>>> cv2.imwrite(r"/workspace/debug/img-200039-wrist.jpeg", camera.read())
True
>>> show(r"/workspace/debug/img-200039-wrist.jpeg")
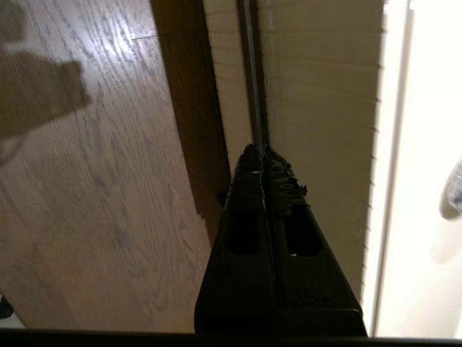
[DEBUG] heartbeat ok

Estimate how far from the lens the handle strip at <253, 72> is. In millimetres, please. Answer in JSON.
{"answer_mm": 328}

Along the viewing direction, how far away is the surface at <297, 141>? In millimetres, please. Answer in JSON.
{"answer_mm": 314}

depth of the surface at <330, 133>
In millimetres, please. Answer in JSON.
{"answer_mm": 263}

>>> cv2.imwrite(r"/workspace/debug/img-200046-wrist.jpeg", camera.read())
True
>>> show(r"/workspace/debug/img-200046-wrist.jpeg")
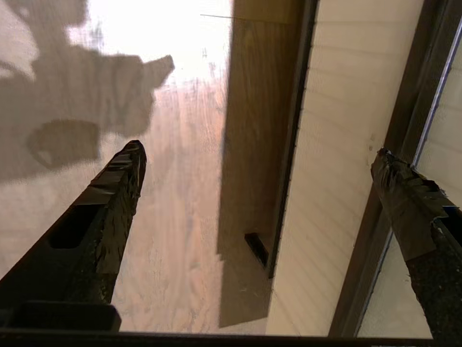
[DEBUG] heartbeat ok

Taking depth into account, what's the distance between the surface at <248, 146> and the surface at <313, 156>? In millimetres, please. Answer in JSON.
{"answer_mm": 161}

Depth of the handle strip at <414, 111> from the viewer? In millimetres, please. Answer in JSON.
{"answer_mm": 190}

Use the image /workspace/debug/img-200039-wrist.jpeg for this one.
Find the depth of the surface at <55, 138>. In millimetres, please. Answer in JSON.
{"answer_mm": 515}

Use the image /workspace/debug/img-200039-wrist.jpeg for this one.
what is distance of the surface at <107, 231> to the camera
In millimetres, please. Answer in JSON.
{"answer_mm": 611}

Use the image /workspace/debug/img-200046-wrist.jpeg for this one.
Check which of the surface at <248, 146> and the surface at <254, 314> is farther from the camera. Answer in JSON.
{"answer": "surface at <254, 314>"}

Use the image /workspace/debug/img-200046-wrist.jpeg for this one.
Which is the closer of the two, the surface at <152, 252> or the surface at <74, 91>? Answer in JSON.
{"answer": "surface at <74, 91>"}

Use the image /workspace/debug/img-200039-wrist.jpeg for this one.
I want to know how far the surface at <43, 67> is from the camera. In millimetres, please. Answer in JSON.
{"answer_mm": 473}

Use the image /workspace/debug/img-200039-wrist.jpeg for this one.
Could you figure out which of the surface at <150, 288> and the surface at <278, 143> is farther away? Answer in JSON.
{"answer": "surface at <150, 288>"}

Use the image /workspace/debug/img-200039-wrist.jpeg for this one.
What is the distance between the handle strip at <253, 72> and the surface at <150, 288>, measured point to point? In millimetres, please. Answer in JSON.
{"answer_mm": 567}

